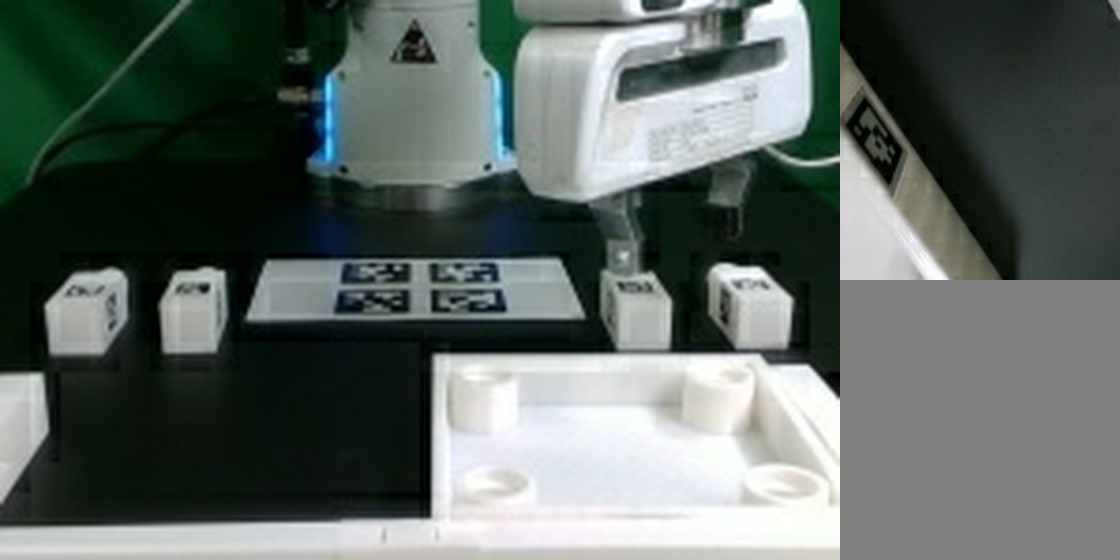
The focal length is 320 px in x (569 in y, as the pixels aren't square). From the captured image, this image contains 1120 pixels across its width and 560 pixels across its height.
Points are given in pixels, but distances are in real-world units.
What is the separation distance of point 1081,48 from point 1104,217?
0.161 ft

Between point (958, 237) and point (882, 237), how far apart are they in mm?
41

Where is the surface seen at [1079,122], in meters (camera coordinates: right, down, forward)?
(0.045, -0.004, 0.146)

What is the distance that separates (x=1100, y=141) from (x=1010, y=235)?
0.164ft

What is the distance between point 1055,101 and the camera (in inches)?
5.69

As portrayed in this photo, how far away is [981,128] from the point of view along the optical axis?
14.9 cm

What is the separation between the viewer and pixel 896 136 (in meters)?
0.143

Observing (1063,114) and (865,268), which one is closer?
(1063,114)

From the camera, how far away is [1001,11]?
13.8cm

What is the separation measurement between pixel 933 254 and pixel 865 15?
64 millimetres

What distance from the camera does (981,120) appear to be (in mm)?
148

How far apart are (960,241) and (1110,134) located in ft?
0.242

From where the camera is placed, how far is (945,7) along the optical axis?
5.45 inches

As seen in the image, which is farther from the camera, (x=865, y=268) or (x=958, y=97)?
(x=865, y=268)

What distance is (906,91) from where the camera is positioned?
0.481 feet

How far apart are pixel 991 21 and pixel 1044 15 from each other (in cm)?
2.3

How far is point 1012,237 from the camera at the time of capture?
0.160 meters

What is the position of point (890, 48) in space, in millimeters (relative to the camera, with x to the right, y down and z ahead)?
(-38, -22, 143)

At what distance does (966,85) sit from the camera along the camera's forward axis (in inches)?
5.70

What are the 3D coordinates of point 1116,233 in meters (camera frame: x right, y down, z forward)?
(0.067, 0.026, 0.156)
